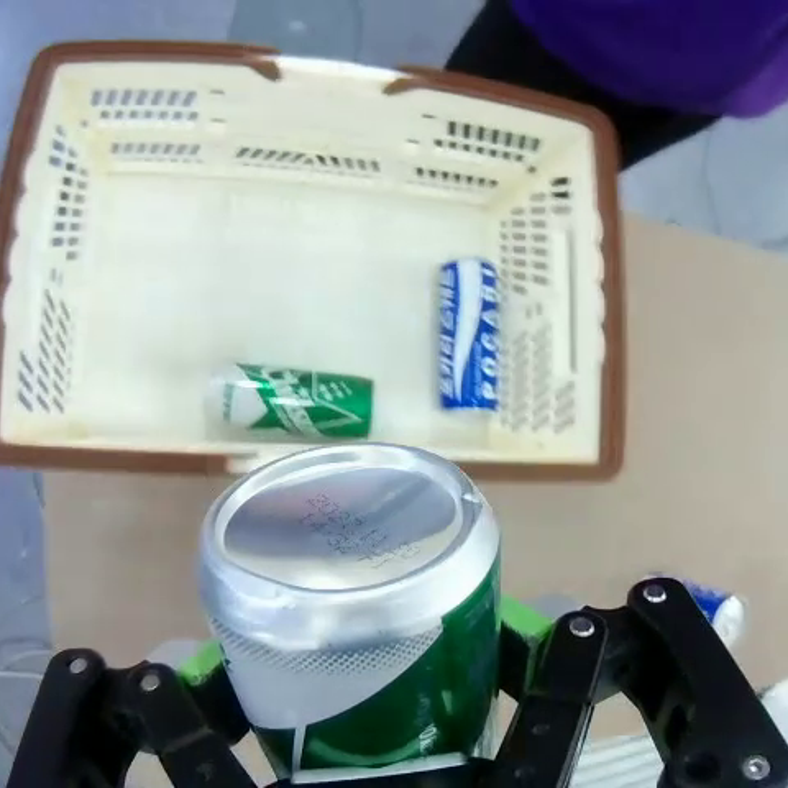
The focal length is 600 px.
Prompt: The blue can seen at x=470, y=278: how wide?
Response: 4.8 centimetres wide.

Prompt: How long is the blue can seen at x=470, y=278, as best you can tell?
Response: Roughly 12.9 centimetres at its longest.

Prompt: Work out whether the green can seen at x=350, y=557 or the blue can seen at x=470, y=278 is the more distant one.
Response: The blue can.

Prompt: distance the green can seen at x=350, y=557 and the blue can seen at x=470, y=278
Response: Looks like 42.9 centimetres.

